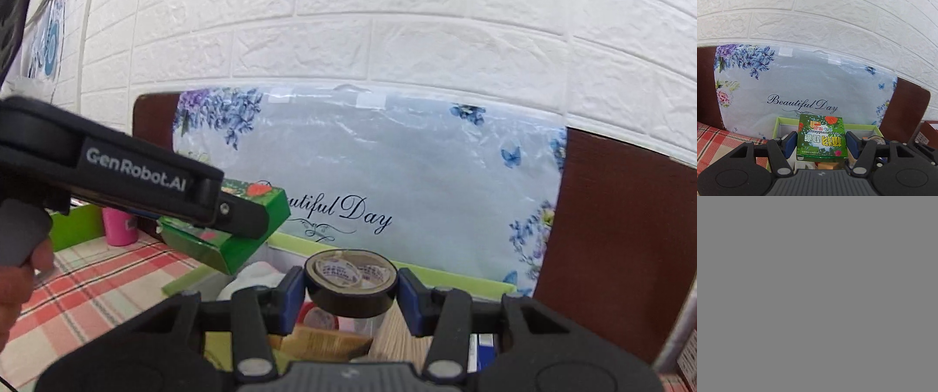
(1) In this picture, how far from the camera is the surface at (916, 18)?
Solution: 24 centimetres
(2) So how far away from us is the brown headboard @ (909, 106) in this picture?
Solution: 34 centimetres
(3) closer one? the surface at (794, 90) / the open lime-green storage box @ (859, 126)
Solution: the surface at (794, 90)
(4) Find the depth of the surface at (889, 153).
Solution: 7 centimetres
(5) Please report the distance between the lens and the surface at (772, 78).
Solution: 27 centimetres
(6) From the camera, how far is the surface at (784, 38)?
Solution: 26 centimetres
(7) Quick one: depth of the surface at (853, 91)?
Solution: 30 centimetres
